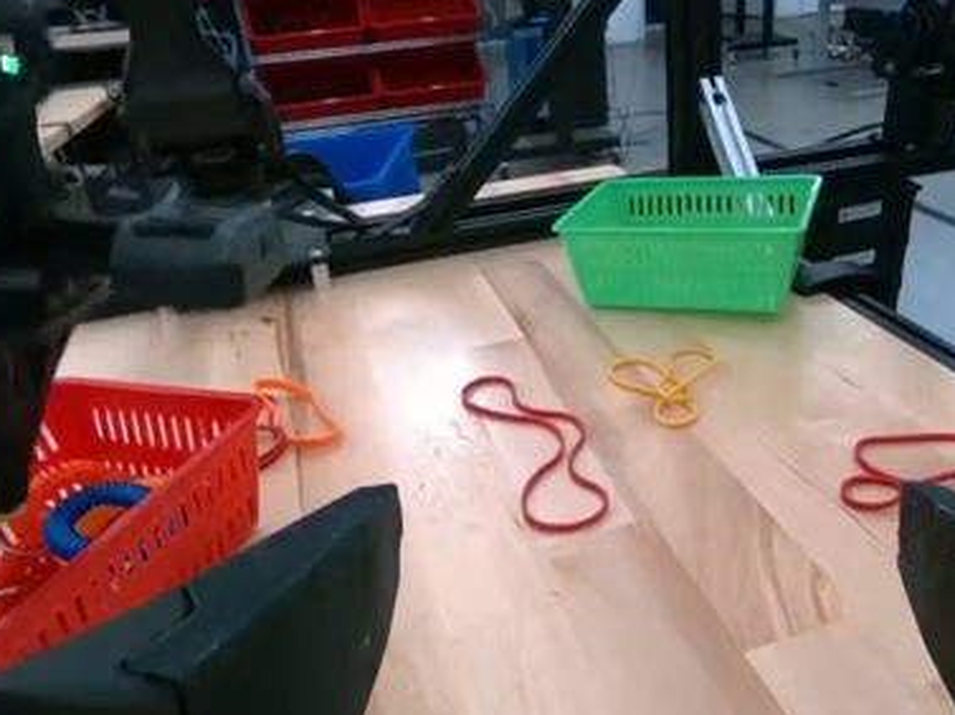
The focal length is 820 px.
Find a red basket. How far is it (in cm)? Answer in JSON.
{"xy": [409, 8], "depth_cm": 344.8}
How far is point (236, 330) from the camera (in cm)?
53.5
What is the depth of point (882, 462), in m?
0.362
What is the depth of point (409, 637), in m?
0.291
